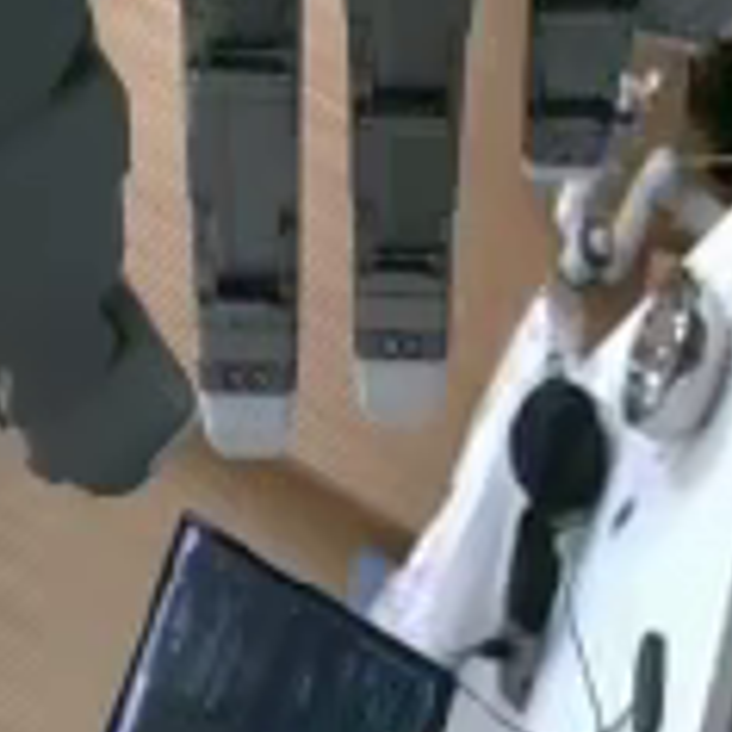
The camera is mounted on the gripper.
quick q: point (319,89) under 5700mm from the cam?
Yes.

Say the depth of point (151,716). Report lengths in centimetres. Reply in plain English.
The distance from the camera to point (151,716) is 88.7cm.

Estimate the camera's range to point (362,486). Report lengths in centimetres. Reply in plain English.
In camera coordinates, point (362,486) has a depth of 252.9cm.

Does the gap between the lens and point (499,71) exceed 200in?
No.

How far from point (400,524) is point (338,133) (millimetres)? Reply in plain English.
In the real scene, point (338,133) and point (400,524) are separated by 979mm, point to point.

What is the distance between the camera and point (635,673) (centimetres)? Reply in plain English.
From where the picture was taken, point (635,673) is about 64.1cm away.

